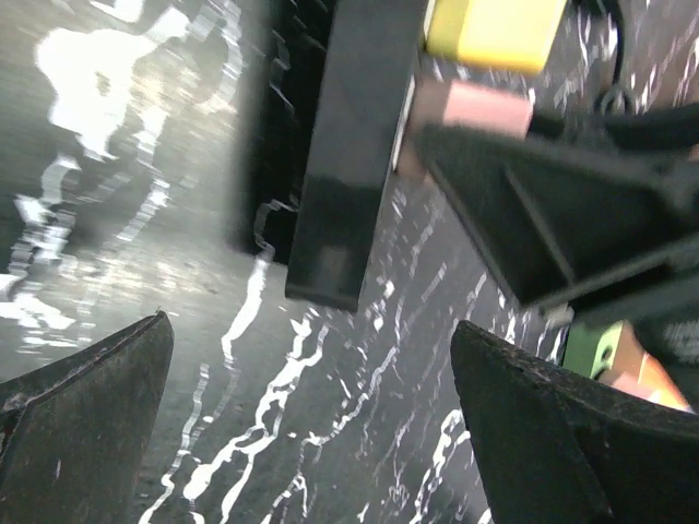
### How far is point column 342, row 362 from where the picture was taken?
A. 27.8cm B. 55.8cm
A.

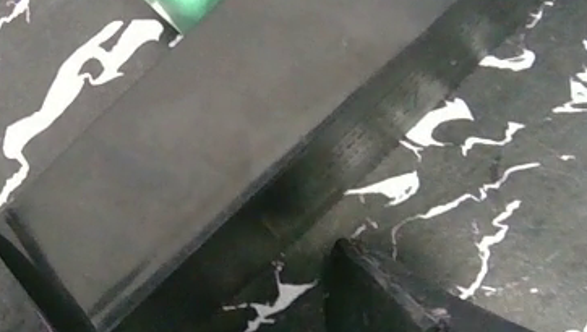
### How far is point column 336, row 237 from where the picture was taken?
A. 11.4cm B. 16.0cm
B.

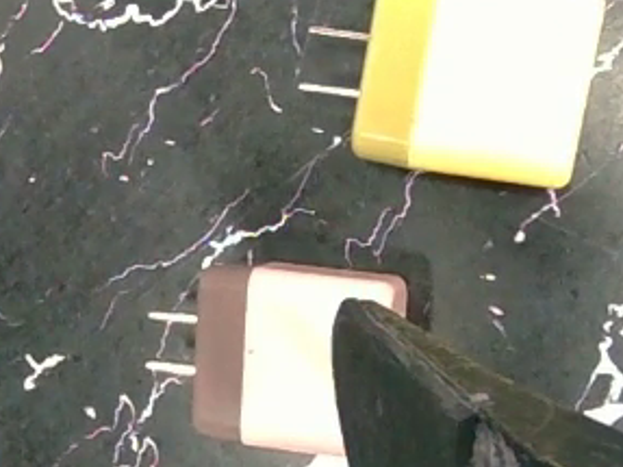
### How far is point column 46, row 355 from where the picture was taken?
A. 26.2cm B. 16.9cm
A.

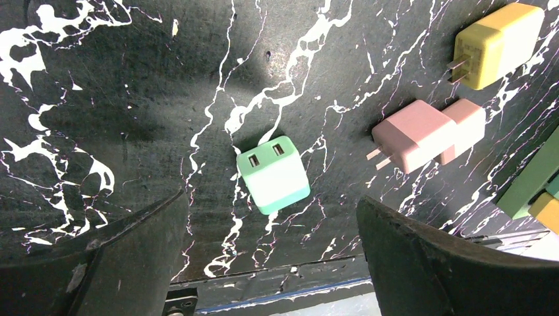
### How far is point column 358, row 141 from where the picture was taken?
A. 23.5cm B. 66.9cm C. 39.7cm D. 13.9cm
A.

